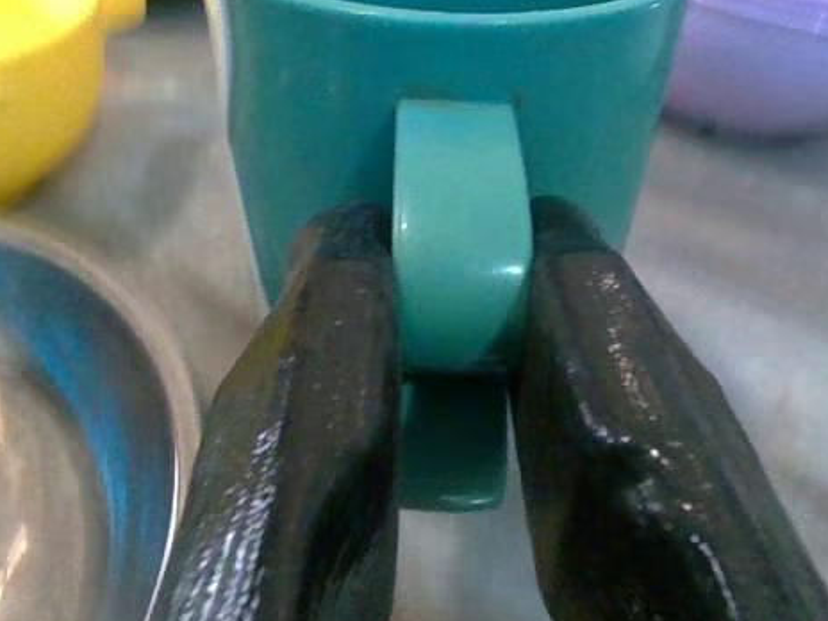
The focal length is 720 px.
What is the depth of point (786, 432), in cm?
17.6
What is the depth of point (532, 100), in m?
0.100
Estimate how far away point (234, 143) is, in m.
0.130
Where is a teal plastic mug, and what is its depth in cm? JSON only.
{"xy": [450, 57], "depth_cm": 9.5}
